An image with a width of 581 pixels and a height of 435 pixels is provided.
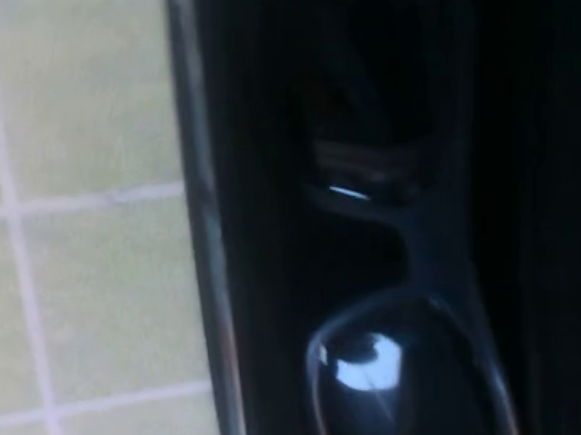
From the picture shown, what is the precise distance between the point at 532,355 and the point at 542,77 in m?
0.053

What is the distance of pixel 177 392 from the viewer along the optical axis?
8.09 inches

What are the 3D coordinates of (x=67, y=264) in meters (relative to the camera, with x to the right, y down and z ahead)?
(-0.050, 0.010, 0.194)

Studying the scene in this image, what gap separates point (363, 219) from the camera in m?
0.159

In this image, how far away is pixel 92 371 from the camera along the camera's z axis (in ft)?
0.658

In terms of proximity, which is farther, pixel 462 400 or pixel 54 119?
pixel 54 119

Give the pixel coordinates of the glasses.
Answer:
[385,108]

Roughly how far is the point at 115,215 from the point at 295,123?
0.057 meters

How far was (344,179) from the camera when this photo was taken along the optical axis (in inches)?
6.19

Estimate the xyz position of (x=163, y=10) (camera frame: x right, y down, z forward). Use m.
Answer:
(-0.027, -0.043, 0.185)

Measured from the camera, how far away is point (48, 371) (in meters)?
0.199

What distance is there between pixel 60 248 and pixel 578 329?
0.357 ft

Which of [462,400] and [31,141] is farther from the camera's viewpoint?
[31,141]

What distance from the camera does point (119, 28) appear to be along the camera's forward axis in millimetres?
184

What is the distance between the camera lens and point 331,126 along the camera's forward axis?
0.512ft

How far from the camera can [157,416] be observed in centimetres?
20.6

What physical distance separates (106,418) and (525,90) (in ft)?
0.389

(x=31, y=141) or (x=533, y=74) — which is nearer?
(x=533, y=74)
